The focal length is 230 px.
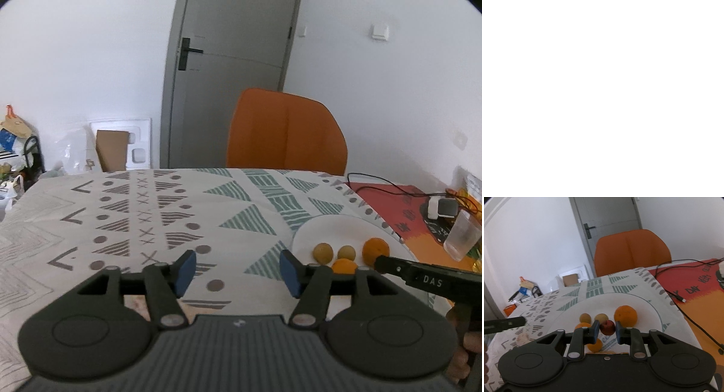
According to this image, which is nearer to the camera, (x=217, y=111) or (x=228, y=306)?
(x=228, y=306)

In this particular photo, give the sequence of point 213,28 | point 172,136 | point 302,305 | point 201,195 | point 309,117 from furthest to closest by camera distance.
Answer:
1. point 172,136
2. point 213,28
3. point 309,117
4. point 201,195
5. point 302,305

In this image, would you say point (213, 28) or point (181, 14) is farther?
point (213, 28)

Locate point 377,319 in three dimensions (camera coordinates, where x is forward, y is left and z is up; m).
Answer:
(0.052, -0.043, -0.036)

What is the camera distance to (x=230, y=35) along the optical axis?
122.3 cm

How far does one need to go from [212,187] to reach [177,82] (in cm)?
125.9

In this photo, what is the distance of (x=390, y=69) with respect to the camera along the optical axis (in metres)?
0.703

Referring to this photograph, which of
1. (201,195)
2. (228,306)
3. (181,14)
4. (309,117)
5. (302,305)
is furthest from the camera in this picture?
(181,14)

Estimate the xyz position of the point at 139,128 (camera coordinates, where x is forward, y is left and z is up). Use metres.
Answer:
(1.382, 0.689, 0.502)

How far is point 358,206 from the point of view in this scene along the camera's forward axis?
0.404 metres

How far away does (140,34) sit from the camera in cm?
103.8

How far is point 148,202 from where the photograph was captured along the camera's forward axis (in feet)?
1.050

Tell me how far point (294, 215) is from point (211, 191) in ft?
0.468

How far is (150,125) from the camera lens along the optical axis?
1416 mm

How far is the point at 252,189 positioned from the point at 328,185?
0.193 metres

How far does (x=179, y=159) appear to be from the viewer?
1627 millimetres

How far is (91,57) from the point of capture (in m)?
0.995

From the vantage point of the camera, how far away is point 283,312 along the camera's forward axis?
0.675ft

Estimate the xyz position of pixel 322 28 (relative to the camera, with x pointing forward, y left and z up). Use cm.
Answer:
(103.3, -53.3, 110.0)

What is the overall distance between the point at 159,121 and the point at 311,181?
129.2 centimetres

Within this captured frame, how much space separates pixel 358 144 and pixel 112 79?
1.531 meters

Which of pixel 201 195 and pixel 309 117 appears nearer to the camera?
pixel 201 195

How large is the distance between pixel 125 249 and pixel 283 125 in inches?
25.54
